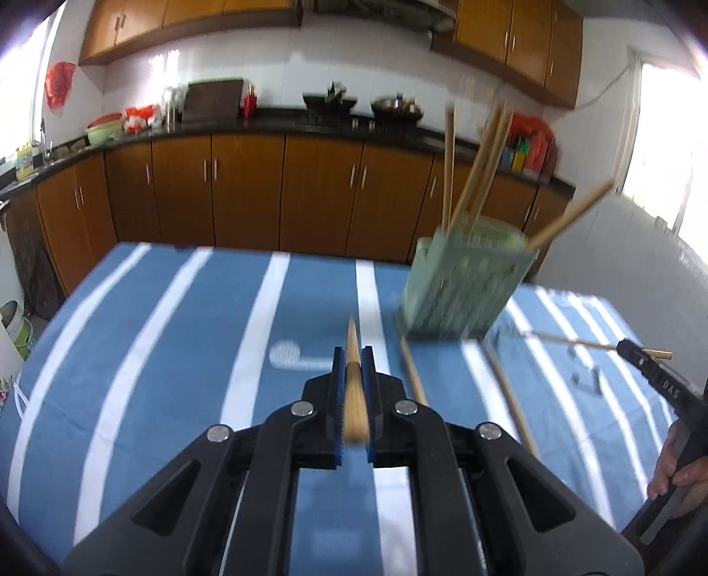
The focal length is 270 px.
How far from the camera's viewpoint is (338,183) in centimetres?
130.4

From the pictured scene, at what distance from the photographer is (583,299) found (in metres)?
0.52

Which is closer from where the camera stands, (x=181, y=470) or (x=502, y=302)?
(x=181, y=470)

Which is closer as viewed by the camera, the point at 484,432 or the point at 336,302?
the point at 484,432

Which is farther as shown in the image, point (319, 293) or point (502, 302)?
point (319, 293)

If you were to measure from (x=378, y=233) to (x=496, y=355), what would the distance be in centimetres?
125.8

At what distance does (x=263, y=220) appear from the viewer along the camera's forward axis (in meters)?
1.38

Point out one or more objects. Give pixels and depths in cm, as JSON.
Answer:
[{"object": "tablecloth", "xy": [146, 355], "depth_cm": 22.6}, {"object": "green holder", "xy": [460, 284], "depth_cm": 26.9}]

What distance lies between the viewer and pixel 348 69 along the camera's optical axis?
4.434ft

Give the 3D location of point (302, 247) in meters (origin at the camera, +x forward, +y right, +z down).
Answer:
(1.510, -0.289, -0.234)

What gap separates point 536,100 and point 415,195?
63.06 inches

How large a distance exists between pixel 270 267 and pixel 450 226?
267 millimetres

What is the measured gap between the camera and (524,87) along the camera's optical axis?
131.6 cm

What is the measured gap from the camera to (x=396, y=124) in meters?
1.35

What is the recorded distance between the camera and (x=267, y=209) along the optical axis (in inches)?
52.87

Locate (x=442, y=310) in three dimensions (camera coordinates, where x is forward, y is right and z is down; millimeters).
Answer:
(292, 99, 24)

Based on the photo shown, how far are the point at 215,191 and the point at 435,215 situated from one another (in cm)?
121.9

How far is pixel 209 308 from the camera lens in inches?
11.90
